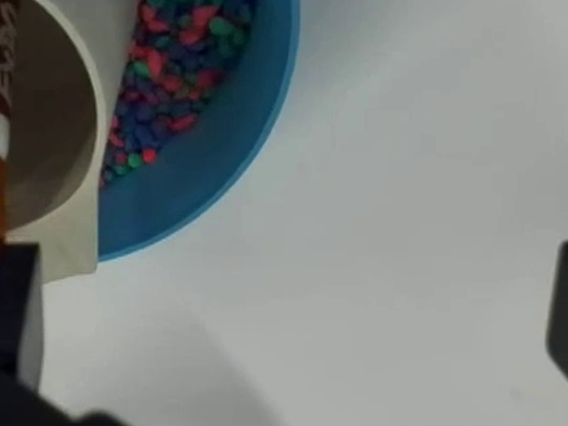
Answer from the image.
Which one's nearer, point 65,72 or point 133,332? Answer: point 65,72
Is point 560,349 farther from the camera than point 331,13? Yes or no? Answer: no
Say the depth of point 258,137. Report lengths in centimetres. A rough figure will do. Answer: 30cm
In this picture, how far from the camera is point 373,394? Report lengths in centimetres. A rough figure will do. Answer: 44cm
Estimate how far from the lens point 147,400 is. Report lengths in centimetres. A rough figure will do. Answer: 43cm
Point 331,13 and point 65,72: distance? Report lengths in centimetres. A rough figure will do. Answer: 12cm
